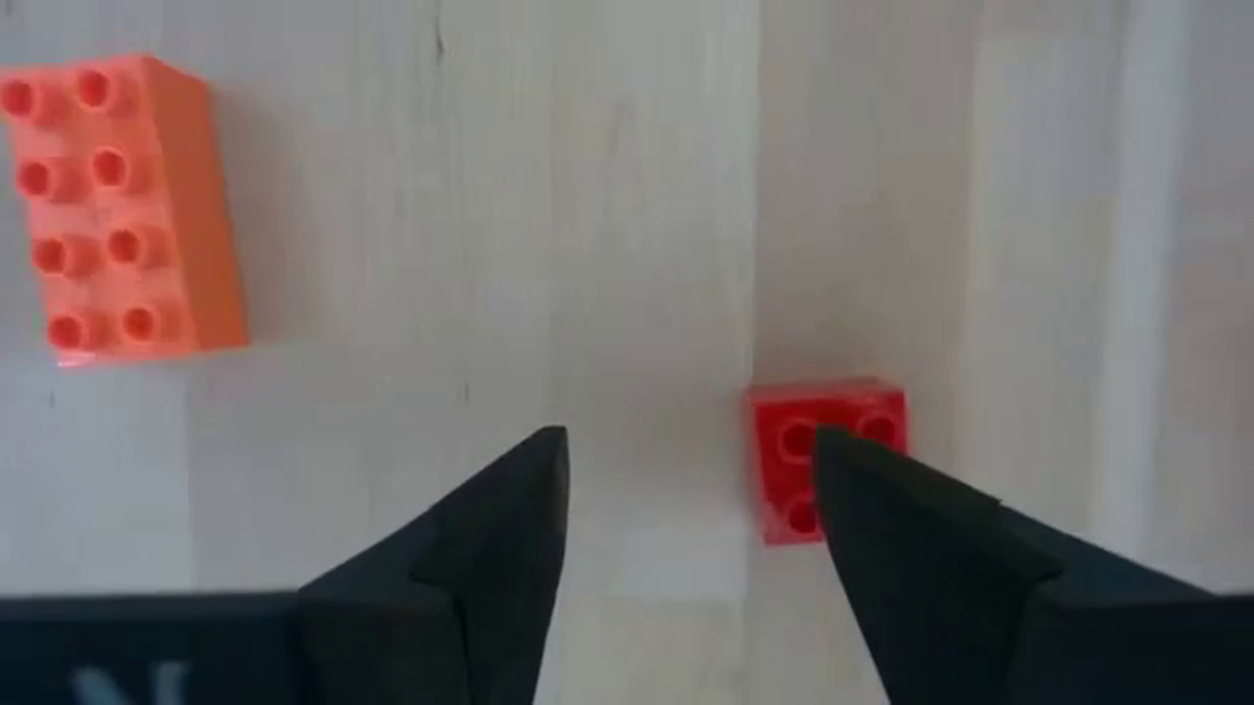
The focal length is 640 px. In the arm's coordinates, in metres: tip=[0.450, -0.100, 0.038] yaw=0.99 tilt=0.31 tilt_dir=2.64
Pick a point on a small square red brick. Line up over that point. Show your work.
Small square red brick: at (788, 476)
Where the gripper would land: (670, 420)
Error right in the image ≈ 0.022 m
Error up in the image ≈ -0.007 m
Image right, in the arm's axes = (cos(yaw), sin(yaw)) = (cos(0.99), sin(0.99)) = (0.549, 0.836)
Image up, in the arm's axes = (-sin(yaw), cos(yaw)) = (-0.836, 0.549)
Move = error right · image right + error up · image up = 0.022 · (0.549, 0.836) + (-0.007) · (-0.836, 0.549) = (0.018, 0.015) m
New position = tip + move = (0.450, -0.100) + (0.018, 0.015) = (0.468, -0.085) m
Length of the move = √(0.018² + 0.015²) = 0.023 m
Lined up before moving (within 0.02 m)? 0.023 ≥ 0.02, so no
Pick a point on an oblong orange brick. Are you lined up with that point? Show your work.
Oblong orange brick: at (120, 206)
Where the gripper would land: (670, 420)
Error right in the image ≈ -0.120 m
Error up in the image ≈ 0.048 m
Image right, in the arm's axes = (cos(yaw), sin(yaw)) = (cos(0.99), sin(0.99)) = (0.549, 0.836)
Image up, in the arm's axes = (-sin(yaw), cos(yaw)) = (-0.836, 0.549)
Move = error right · image right + error up · image up = -0.120 · (0.549, 0.836) + 0.048 · (-0.836, 0.549) = (-0.106, -0.074) m
New position = tip + move = (0.450, -0.100) + (-0.106, -0.074) = (0.344, -0.174) m
Length of the move = √((-0.106)² + (-0.074)²) = 0.129 m
Lined up (within 0.02 m)? 0.129 ≥ 0.02, so no
